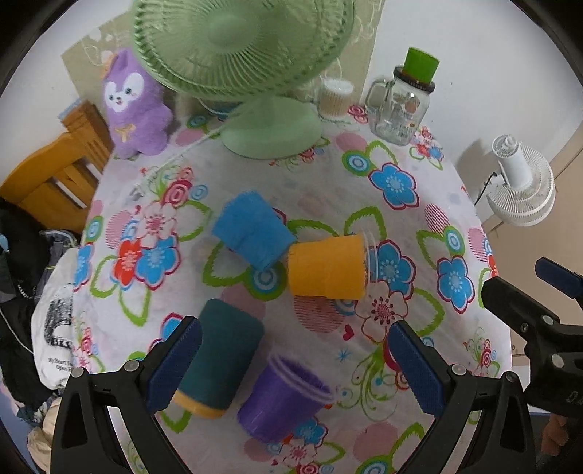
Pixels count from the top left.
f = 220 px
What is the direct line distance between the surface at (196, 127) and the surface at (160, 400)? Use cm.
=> Straight line: 44.5 cm.
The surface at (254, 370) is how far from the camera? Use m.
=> Around 0.217 m.
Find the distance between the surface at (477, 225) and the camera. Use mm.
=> Estimated at 301 mm.
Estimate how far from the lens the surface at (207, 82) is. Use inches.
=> The surface at (207, 82) sits about 6.5 in away.
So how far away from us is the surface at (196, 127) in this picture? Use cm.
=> 35.5 cm or so.
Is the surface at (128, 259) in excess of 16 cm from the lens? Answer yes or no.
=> Yes.
